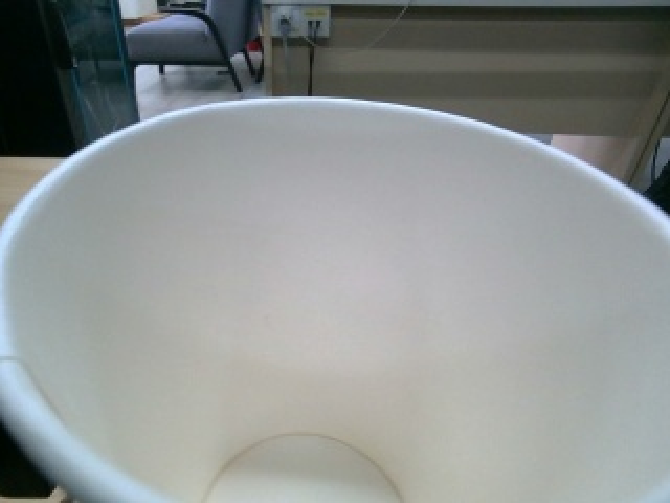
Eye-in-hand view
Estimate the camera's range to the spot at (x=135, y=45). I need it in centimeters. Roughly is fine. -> 291 cm
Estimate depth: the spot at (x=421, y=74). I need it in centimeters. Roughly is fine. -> 140 cm
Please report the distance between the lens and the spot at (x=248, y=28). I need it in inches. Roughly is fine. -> 132 in
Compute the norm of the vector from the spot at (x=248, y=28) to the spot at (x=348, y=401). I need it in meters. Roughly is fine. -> 3.70 m
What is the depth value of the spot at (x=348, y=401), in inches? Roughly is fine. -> 6 in
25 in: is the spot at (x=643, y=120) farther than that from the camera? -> yes
